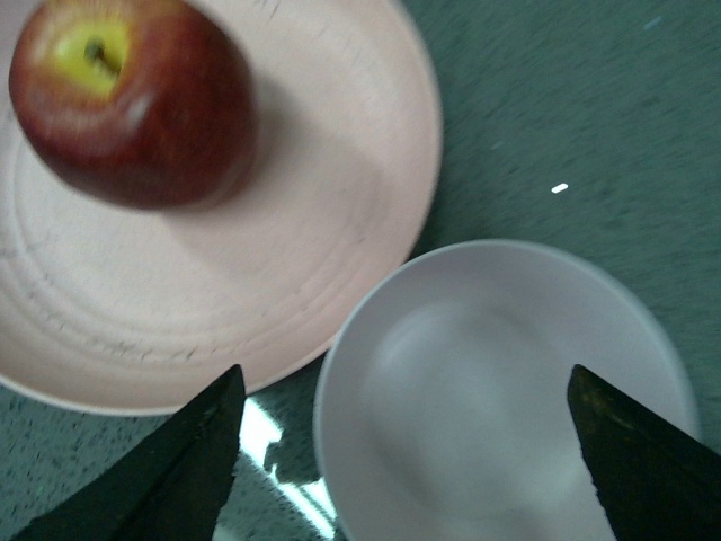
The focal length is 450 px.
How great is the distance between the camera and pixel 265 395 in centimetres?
19.2

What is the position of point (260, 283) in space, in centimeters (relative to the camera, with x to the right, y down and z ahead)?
(-4.4, 0.3, 19.8)

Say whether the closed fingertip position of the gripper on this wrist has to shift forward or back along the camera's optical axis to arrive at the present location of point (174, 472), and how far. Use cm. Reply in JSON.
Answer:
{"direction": "back", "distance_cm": 2.9}

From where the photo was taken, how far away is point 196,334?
194 millimetres

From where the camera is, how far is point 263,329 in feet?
0.63

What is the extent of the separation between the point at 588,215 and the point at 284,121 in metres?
0.15

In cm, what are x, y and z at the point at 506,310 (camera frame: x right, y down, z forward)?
(5.9, 1.4, 18.1)

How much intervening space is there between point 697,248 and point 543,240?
0.227ft

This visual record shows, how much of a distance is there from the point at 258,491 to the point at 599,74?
0.823 feet

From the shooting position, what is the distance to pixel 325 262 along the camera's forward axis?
0.20m

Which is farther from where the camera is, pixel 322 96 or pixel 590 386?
pixel 322 96

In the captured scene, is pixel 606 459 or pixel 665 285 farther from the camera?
pixel 665 285

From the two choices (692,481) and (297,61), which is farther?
(297,61)

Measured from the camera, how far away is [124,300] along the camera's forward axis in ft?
0.65

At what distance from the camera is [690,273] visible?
199 mm

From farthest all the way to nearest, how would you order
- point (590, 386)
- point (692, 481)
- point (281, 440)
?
1. point (281, 440)
2. point (590, 386)
3. point (692, 481)

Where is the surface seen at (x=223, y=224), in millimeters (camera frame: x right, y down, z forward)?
(-63, -23, 205)

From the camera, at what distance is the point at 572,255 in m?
0.20

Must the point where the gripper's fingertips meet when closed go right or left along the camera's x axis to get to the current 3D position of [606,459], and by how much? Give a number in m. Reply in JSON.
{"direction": "right", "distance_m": 0.040}

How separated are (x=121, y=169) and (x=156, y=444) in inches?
3.94

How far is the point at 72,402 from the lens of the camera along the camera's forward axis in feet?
0.55

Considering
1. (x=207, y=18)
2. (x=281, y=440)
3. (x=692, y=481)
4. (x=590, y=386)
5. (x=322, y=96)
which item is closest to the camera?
(x=692, y=481)

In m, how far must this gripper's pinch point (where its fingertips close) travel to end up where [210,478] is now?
0.04

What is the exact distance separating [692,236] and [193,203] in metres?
0.22

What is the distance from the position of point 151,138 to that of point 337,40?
115 millimetres

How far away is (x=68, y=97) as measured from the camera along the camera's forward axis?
132mm

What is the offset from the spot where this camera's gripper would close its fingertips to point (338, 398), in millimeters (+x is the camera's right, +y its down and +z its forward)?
(-15, 19, 52)
